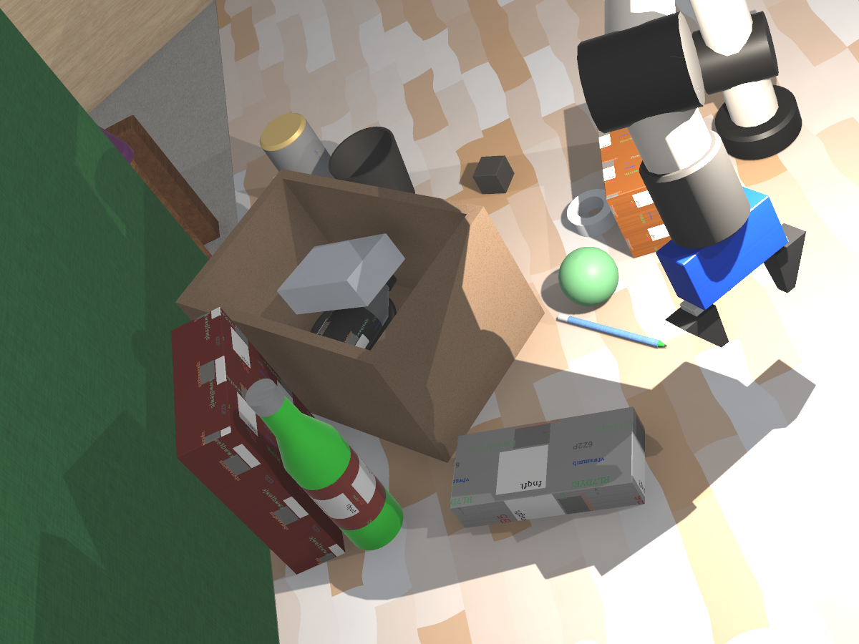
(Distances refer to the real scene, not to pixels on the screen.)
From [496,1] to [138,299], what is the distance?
824 mm

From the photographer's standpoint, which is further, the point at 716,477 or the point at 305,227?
the point at 305,227

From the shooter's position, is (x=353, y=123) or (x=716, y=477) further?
(x=353, y=123)

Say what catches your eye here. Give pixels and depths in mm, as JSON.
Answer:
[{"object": "box", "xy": [550, 469], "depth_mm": 1154}]

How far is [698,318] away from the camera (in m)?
0.959

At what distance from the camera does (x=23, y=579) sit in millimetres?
1463

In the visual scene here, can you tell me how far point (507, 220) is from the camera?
4.778 feet

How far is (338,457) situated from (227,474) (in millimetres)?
103

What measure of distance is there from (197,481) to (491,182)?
2.767ft

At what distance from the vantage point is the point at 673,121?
875 mm

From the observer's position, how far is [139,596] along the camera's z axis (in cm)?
170.2

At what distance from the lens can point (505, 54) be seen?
1.670 m

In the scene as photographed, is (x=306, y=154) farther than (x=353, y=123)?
No

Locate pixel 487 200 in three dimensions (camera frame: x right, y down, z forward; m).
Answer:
(0.070, -0.146, 1.495)

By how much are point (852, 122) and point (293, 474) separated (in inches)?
27.39

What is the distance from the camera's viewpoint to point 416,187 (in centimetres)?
156.9

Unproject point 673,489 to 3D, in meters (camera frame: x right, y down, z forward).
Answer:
(0.222, 0.152, 1.129)

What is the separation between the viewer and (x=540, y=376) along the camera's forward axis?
4.212ft
